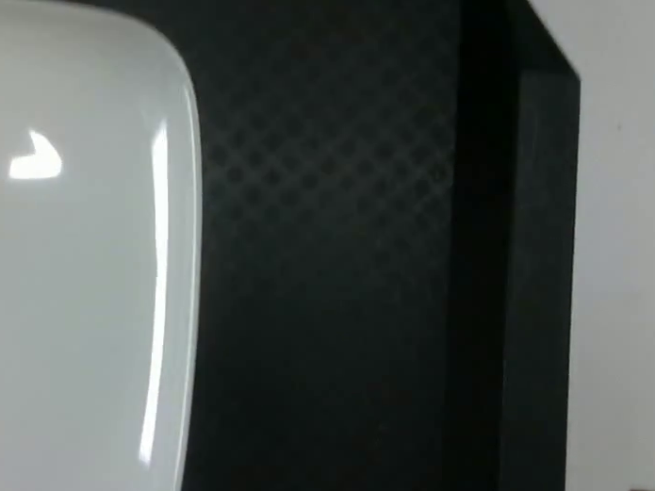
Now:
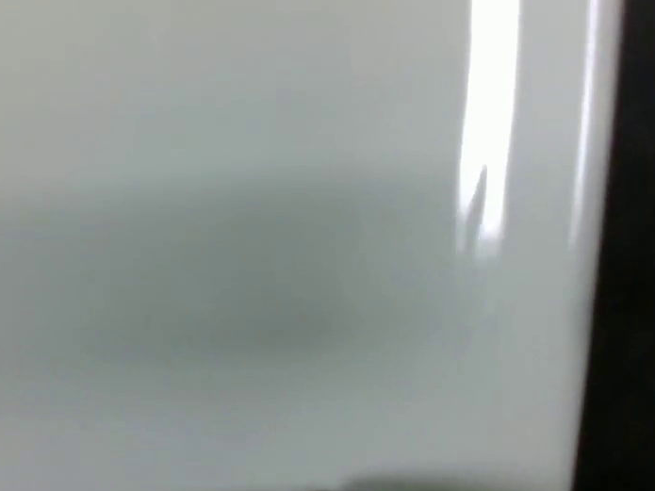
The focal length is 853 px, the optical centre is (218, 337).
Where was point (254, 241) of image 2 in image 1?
[82, 373]
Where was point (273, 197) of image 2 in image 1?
[90, 358]
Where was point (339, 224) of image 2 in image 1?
[112, 370]
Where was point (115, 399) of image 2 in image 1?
[23, 429]
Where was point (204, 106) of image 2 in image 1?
[69, 326]
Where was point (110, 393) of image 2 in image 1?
[22, 426]
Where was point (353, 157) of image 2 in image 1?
[119, 347]
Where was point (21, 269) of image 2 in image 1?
out of view
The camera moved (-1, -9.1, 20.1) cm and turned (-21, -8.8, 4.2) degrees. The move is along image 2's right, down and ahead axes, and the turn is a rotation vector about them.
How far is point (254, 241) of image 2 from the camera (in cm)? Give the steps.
In image 1: (82, 373)
Lens distortion: small
With the camera's turn undone = (82, 373) rotated by (21, 8.8, -4.2) degrees = (203, 57)
Disparity in y = 57 - 241 = -184 px
Pixels from centre = 57 - 337 = -280 px
Depth = (focal length * move down - pixels from centre * move ahead) / disparity = (853 * (-9.1) - (-280) * 20.1) / (-184) = (-7762.3 - (-5628)) / (-184) = -2134.3 / (-184) = 11.6 cm
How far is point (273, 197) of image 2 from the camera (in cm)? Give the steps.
In image 1: (90, 358)
Lens distortion: small
With the camera's turn undone = (90, 358) rotated by (21, 8.8, -4.2) degrees = (210, 40)
Disparity in y = 40 - 197 = -157 px
Pixels from centre = 40 - 337 = -297 px
Depth = (focal length * move down - pixels from centre * move ahead) / disparity = (853 * (-9.1) - (-297) * 20.1) / (-157) = (-7762.3 - (-5969.7)) / (-157) = -1792.6 / (-157) = 11.4 cm
